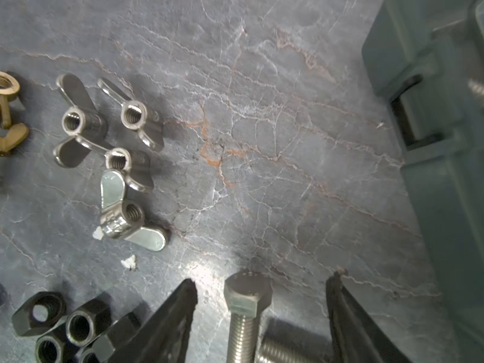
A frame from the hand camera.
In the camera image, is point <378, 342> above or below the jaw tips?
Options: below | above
below
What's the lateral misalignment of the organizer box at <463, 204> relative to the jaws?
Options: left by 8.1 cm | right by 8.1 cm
right by 8.1 cm
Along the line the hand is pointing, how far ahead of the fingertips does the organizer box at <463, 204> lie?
0.5 cm
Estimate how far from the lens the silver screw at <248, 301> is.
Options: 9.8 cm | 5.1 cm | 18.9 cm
9.8 cm
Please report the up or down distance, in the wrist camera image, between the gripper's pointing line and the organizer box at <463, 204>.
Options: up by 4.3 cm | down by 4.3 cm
up by 4.3 cm
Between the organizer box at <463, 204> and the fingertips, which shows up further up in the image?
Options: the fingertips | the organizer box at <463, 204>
the organizer box at <463, 204>
